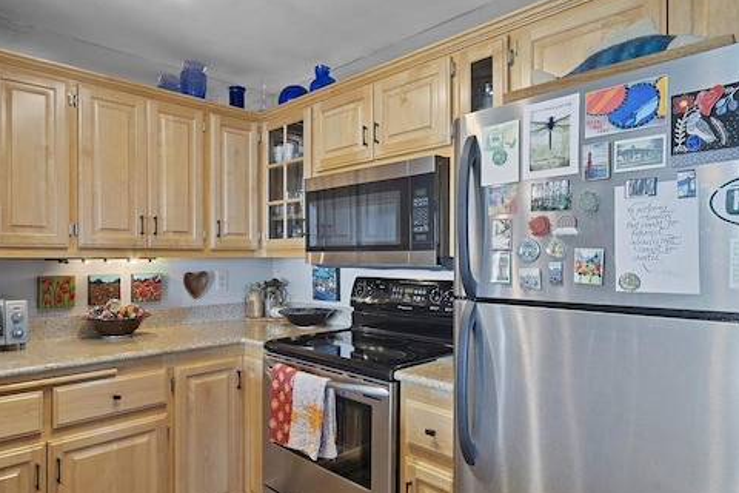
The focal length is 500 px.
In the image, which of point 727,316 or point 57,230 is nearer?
point 727,316

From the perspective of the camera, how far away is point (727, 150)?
0.98 m

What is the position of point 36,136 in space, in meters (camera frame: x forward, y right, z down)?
(2.09, -1.44, -0.47)

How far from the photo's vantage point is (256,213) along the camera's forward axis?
2929 mm

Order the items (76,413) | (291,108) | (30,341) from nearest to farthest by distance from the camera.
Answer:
(76,413)
(30,341)
(291,108)

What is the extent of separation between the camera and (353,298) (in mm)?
2659

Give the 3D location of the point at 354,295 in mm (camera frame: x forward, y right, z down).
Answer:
(2660, -83, 261)

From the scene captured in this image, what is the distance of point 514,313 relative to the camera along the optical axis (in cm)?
126

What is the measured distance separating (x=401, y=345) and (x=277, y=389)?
563mm

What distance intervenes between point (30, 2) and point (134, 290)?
1.43 meters

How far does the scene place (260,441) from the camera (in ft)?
7.62

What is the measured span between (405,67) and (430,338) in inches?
47.3

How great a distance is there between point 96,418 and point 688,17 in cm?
245

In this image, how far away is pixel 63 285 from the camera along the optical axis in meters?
2.41

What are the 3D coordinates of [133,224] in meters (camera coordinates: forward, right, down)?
(2.39, -1.16, -0.11)

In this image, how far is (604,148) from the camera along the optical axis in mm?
1138

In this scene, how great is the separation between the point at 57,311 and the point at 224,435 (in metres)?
1.04

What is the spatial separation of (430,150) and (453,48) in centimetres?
40

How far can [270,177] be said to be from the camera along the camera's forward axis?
9.57 feet

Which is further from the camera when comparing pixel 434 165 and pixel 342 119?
pixel 342 119

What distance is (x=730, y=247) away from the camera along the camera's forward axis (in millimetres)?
972

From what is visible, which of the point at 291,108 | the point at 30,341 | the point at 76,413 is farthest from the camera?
the point at 291,108
